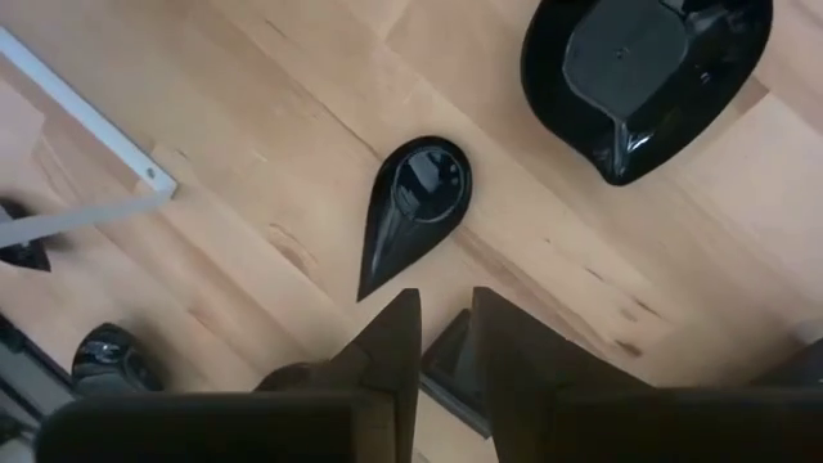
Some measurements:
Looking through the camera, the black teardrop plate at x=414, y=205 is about 22.3 cm away.
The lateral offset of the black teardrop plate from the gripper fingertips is 0.8 cm left.
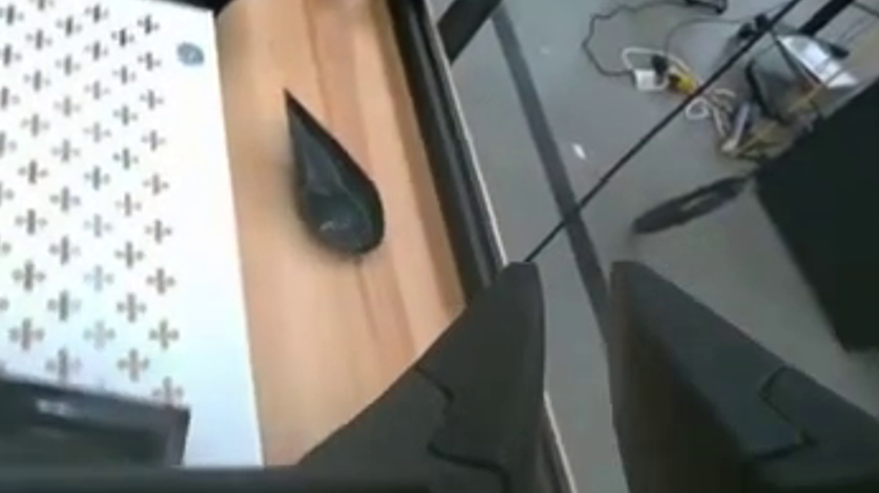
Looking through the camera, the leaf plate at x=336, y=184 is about 44.9 cm away.
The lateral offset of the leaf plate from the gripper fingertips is 10.4 cm left.
